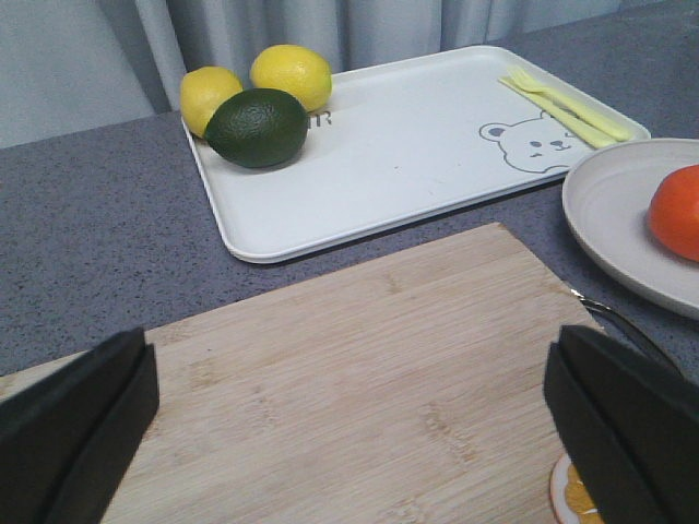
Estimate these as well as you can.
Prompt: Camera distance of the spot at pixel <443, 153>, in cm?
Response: 47.7 centimeters

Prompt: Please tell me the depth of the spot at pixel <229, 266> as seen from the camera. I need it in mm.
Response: 378 millimeters

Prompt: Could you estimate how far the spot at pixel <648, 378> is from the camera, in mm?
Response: 88 millimeters

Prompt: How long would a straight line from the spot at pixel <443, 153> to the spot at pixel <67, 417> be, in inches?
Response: 16.7 inches

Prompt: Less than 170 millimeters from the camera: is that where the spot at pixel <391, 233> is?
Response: no

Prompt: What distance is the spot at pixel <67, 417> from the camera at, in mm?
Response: 86 millimeters

